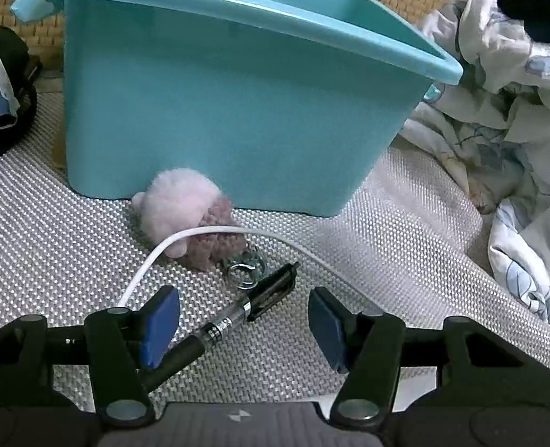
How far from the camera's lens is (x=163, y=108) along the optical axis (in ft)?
0.687

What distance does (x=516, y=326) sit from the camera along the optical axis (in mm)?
280

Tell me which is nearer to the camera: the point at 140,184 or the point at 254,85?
the point at 254,85

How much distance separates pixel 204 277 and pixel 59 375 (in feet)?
0.346

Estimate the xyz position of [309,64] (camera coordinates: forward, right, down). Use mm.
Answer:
(206, 20, -87)

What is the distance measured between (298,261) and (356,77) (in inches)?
4.73

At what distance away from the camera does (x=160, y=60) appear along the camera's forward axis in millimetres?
184

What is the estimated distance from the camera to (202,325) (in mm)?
199

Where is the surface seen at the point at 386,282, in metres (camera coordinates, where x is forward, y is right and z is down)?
(0.291, 0.085, 0.045)

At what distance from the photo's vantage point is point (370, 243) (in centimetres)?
32.1

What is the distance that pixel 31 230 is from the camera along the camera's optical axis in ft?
0.697

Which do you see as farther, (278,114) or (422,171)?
(422,171)

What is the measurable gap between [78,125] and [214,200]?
0.302 ft

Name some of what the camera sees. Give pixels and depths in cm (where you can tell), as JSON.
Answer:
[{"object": "pink fluffy keychain toy", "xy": [185, 209], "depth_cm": 21.4}, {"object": "black pen", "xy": [243, 313], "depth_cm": 21.5}, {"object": "white cable", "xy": [148, 262]}, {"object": "teal plastic bin", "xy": [227, 82], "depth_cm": 20.5}, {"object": "grey woven mat", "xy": [10, 246], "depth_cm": 19.8}]

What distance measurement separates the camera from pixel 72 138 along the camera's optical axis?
21.5 centimetres

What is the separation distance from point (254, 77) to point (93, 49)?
0.088 meters

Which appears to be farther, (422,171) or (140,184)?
(422,171)

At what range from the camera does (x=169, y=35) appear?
0.571 ft
